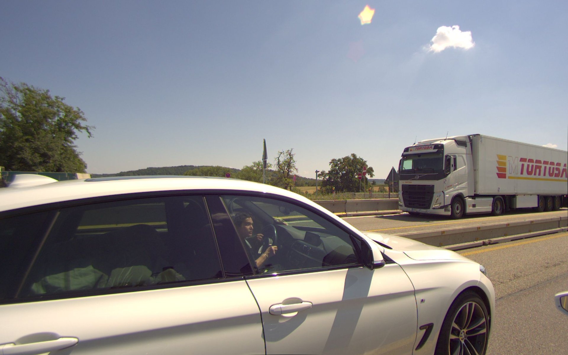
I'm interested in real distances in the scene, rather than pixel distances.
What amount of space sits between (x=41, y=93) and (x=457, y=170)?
50533mm

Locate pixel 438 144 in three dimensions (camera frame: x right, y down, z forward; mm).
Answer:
(7302, -1629, 13935)

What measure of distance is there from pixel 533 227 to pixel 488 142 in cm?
733

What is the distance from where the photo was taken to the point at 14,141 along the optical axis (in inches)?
1331

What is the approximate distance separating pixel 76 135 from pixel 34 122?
381 inches

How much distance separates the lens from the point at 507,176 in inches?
644

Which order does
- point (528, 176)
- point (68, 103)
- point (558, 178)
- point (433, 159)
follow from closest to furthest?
point (433, 159) < point (528, 176) < point (558, 178) < point (68, 103)

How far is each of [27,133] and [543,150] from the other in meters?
50.8

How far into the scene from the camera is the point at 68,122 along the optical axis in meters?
46.5

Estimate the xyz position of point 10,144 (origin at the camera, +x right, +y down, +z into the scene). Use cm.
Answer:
(-3265, -397, 3453)

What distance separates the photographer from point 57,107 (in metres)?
44.7

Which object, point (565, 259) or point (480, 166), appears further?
point (480, 166)

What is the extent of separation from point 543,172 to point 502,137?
5.81 m

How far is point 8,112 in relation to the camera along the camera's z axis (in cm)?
3658

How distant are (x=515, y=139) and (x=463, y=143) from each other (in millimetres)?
5066

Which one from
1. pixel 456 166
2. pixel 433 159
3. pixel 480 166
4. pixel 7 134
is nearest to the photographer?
pixel 456 166

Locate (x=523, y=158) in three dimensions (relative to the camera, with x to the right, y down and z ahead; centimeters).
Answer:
(1410, -123, 1732)

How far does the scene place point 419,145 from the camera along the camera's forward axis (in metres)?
14.8

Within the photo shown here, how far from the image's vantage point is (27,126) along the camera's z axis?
35.9m

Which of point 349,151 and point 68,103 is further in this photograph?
point 349,151

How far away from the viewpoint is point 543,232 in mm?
8916

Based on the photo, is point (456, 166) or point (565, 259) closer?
point (565, 259)

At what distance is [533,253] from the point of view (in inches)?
246
